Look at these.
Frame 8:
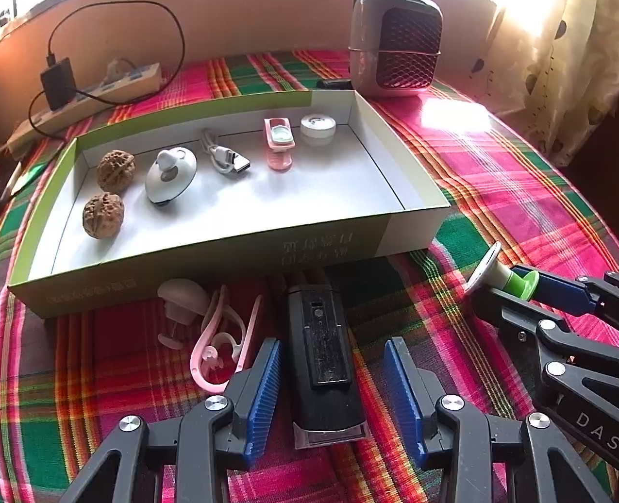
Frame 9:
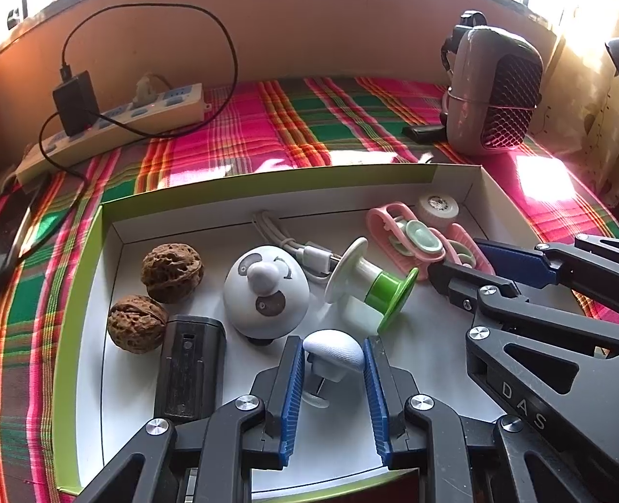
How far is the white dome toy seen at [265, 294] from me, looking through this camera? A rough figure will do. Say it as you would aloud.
Twelve centimetres.
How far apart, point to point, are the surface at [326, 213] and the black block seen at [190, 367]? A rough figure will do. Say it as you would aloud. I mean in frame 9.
Twelve centimetres.
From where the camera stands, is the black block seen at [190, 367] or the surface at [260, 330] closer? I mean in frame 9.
The black block seen at [190, 367].
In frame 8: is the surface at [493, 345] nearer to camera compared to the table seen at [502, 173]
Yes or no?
Yes.
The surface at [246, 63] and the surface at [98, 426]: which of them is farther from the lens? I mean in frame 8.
The surface at [246, 63].
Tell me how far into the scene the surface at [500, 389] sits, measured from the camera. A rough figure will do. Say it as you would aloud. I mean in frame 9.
Seven centimetres.
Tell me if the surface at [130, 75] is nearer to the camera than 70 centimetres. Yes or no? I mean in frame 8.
Yes.
